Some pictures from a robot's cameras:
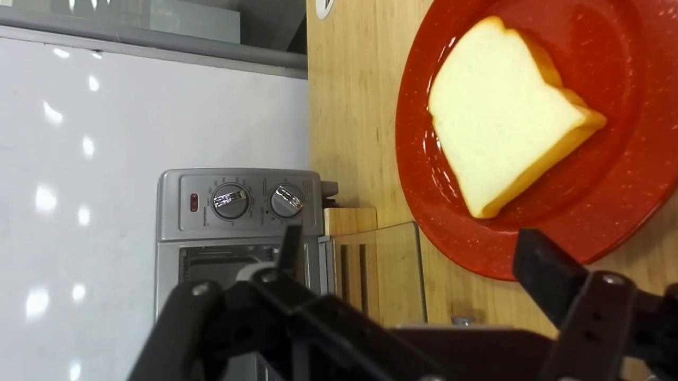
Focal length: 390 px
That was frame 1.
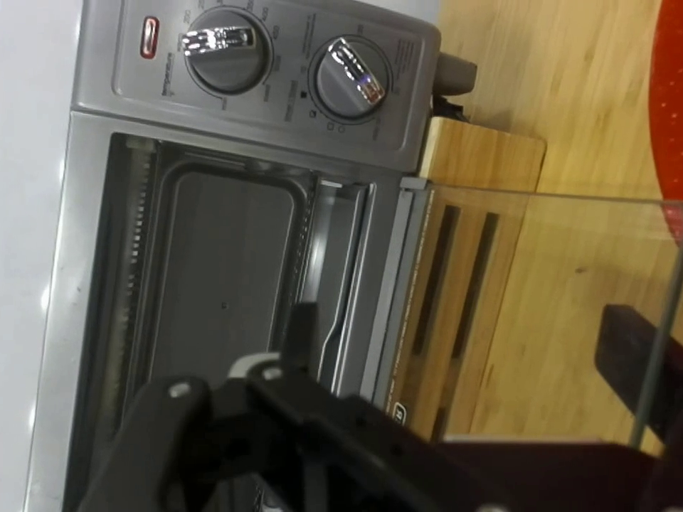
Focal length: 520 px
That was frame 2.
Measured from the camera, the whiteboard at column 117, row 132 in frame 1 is 637 mm away.
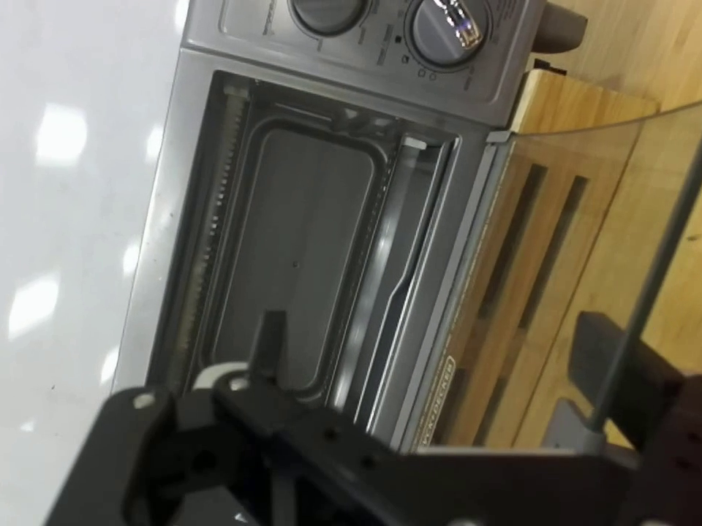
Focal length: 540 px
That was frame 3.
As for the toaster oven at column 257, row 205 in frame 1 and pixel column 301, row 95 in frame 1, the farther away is pixel column 301, row 95 in frame 1.
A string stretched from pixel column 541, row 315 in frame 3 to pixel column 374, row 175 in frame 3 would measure 266 mm.
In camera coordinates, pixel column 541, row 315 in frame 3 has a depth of 295 mm.
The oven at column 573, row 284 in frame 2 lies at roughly 231 mm from the camera.
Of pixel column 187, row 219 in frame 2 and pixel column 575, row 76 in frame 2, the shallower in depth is pixel column 575, row 76 in frame 2.
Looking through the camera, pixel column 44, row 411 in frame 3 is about 620 mm away.
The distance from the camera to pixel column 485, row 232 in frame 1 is 295 mm.
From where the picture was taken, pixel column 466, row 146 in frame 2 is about 278 mm away.
